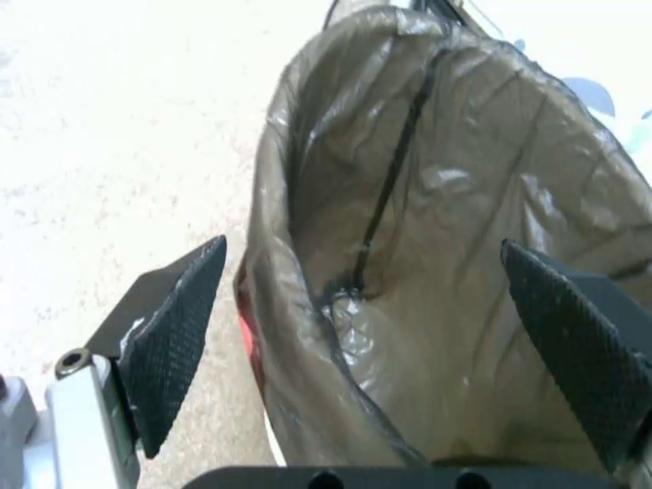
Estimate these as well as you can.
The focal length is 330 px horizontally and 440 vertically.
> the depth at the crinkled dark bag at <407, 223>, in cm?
~32.4 centimeters
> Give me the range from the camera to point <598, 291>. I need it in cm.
~8.5 centimeters
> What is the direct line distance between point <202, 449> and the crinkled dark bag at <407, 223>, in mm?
~239 millimeters
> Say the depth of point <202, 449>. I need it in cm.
~28.1 centimeters
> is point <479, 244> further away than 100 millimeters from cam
Yes
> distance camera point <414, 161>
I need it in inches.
~11.3 inches
